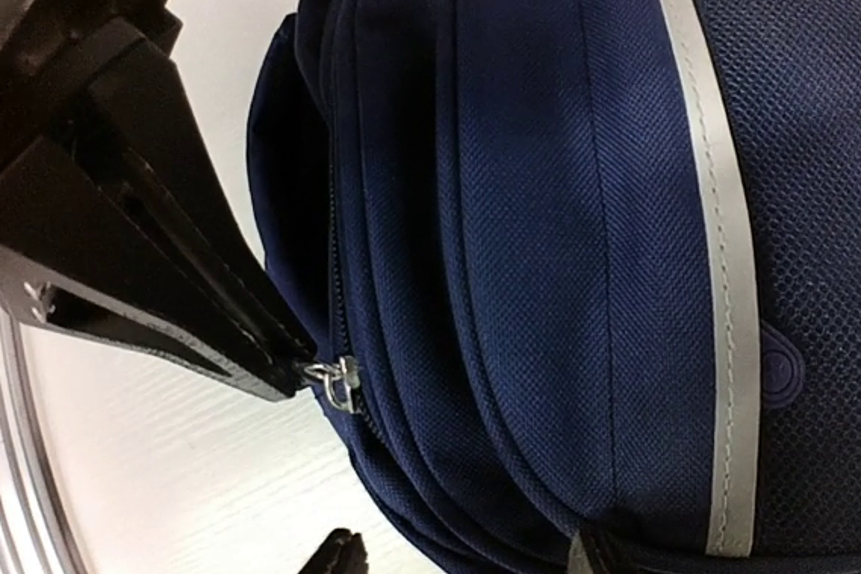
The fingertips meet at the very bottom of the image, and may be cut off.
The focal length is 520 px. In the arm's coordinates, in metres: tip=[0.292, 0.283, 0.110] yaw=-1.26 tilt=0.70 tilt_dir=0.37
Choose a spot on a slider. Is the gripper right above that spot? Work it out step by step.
Slider: pixel (336, 382)
Going straight down, the gripper lands at: (487, 528)
Error right in the picture ≈ -0.035 m
Error up in the picture ≈ 0.034 m
Picture right, in the arm's axes = (cos(yaw), sin(yaw)) = (cos(-1.26), sin(-1.26)) = (0.306, -0.952)
Picture up, in the arm's axes = (-sin(yaw), cos(yaw)) = (0.952, 0.306)
Move = error right · picture right + error up · picture up = -0.035 · (0.306, -0.952) + 0.034 · (0.952, 0.306) = (0.022, 0.044) m
Goal = tip + move = (0.292, 0.283) + (0.022, 0.044) = (0.314, 0.327) m
Distance to move = √(0.022² + 0.044²) = 0.049 m
Lined up (within 0.02 m)? 0.049 ≥ 0.02, so no
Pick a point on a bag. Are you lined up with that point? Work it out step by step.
Bag: pixel (575, 196)
Going straight down, the gripper lands at: (487, 528)
Error right in the picture ≈ 0.019 m
Error up in the picture ≈ 0.069 m
Picture right, in the arm's axes = (cos(yaw), sin(yaw)) = (cos(-1.26), sin(-1.26)) = (0.306, -0.952)
Picture up, in the arm's axes = (-sin(yaw), cos(yaw)) = (0.952, 0.306)
Move = error right · picture right + error up · picture up = 0.019 · (0.306, -0.952) + 0.069 · (0.952, 0.306) = (0.072, 0.003) m
Goal = tip + move = (0.292, 0.283) + (0.072, 0.003) = (0.364, 0.286) m
Distance to move = √(0.072² + 0.003²) = 0.072 m
Lined up (within 0.02 m)? 0.072 ≥ 0.02, so no
